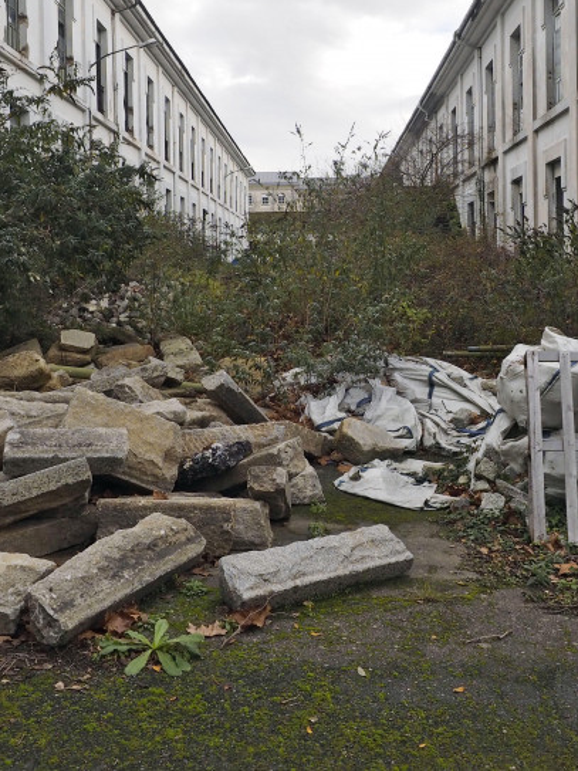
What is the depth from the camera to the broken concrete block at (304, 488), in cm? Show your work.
Edge pixels: (308, 466), (308, 505)
True size parallel to the image plane ≈ 24.6 cm
Size in pixels = 505 - 466 = 39 px
Focal length ≈ 820 px
Depth = focal length · true size / size in pixels = 820 · 24.6 / 39 = 517.2 cm
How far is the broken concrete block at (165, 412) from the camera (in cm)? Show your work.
Edge pixels: (135, 405), (186, 423)
True size parallel to the image plane ≈ 37.8 cm
Size in pixels = √((186 - 135)² + (423 - 405)²) = 54 px
Depth = focal length · true size / size in pixels = 820 · 37.8 / 54 = 574.0 cm
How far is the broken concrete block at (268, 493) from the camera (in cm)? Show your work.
Edge pixels: (272, 465), (272, 521)
True size parallel to the image plane ≈ 32.0 cm
Size in pixels = 521 - 465 = 56 px
Depth = focal length · true size / size in pixels = 820 · 32.0 / 56 = 468.6 cm
